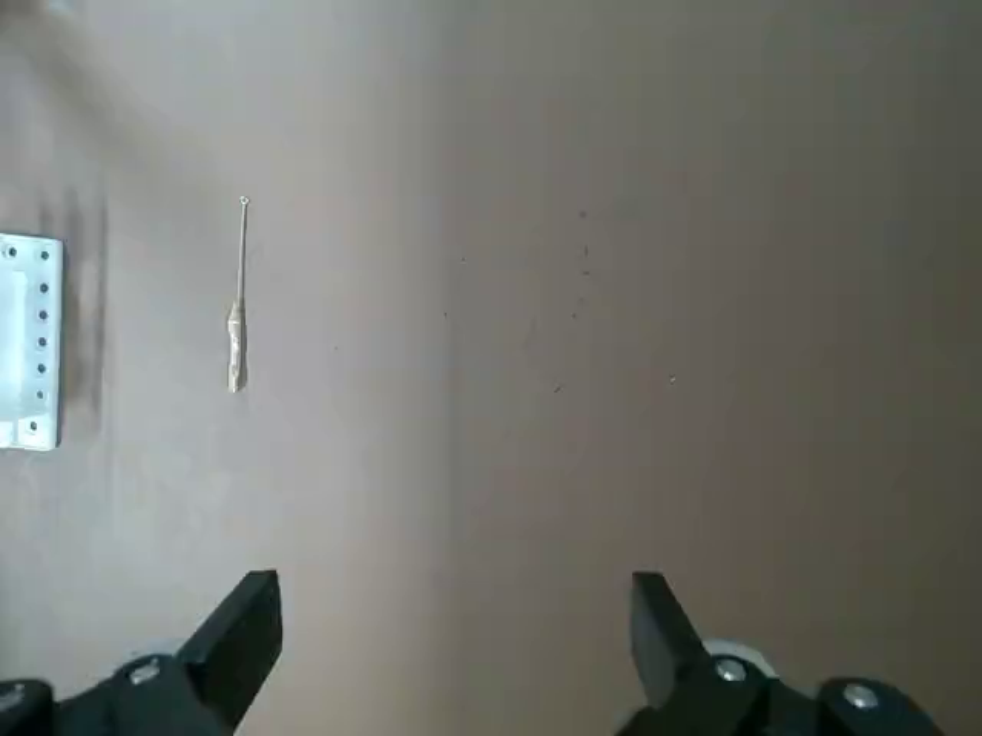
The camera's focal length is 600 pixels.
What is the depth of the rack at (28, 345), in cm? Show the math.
Actual size ≈ 21.8 cm
Edges: (32, 236), (32, 450)
Apparent size = 450 - 236 = 214 px
Depth = focal length * actual size / apparent size = 600 * 21.8 / 214 = 61.1 cm
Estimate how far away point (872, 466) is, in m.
0.576
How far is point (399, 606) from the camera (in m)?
0.618
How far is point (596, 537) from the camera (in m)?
0.599
